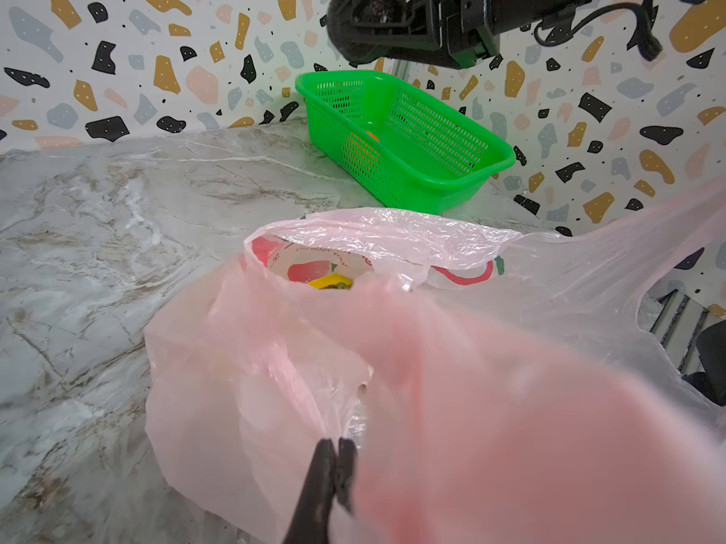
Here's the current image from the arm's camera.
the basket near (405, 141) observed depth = 0.704 metres
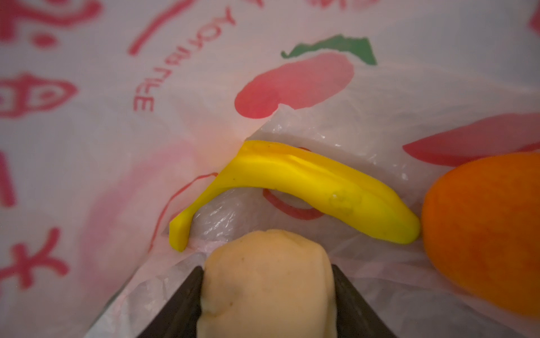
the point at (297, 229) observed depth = 0.125 metres
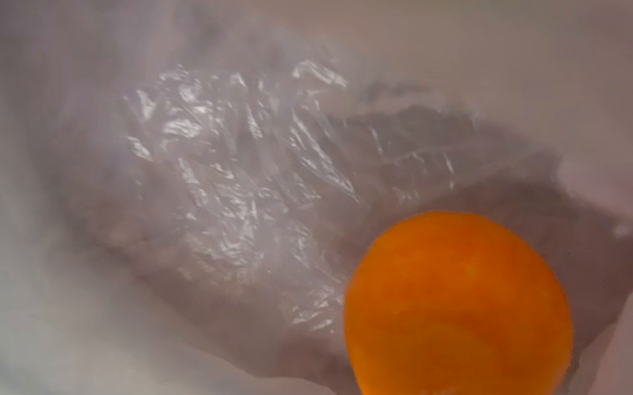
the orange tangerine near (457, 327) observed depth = 0.119 metres
